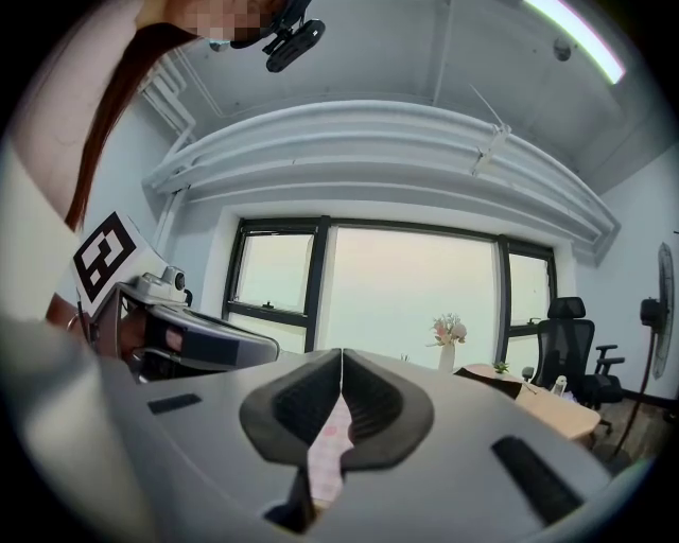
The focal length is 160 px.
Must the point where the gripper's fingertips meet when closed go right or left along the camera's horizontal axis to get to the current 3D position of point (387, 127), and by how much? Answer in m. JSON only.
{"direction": "right", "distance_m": 0.259}

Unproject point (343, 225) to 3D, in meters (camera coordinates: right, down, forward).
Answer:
(0.006, -0.402, 1.384)

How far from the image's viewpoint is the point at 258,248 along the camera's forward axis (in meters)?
1.480

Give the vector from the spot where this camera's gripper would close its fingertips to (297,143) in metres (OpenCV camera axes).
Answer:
(-0.280, -0.864, 0.739)

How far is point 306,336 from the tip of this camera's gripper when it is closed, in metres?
1.228

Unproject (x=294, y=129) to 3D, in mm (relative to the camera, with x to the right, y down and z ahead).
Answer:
(-285, -835, 747)

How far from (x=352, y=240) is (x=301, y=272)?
0.528 metres

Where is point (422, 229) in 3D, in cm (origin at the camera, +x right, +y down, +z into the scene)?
(69.1, -35.6, 127.7)

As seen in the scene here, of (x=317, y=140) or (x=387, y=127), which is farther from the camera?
(x=317, y=140)

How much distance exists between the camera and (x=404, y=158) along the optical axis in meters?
0.865

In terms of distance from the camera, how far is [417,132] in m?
0.690

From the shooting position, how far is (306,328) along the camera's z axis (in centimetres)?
122.8

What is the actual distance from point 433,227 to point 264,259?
1578mm

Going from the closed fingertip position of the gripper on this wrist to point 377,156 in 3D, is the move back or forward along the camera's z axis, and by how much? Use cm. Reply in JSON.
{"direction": "forward", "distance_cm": 77.7}

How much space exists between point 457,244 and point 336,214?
1135 mm

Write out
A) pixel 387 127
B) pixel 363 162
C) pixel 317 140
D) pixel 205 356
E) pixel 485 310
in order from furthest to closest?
pixel 485 310
pixel 363 162
pixel 317 140
pixel 387 127
pixel 205 356

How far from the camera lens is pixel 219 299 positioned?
1.288m

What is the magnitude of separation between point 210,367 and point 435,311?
1441 mm

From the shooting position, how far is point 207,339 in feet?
0.267

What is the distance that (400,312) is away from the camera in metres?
1.237

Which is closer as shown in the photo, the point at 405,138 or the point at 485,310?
the point at 405,138

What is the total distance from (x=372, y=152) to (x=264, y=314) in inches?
58.94

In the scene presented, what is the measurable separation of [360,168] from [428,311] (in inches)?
49.05

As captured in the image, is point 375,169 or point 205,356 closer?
point 205,356

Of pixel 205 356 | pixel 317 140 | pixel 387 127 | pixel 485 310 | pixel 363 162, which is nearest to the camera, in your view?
pixel 205 356

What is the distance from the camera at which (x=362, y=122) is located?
684 millimetres

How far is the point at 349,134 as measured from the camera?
78.2 cm
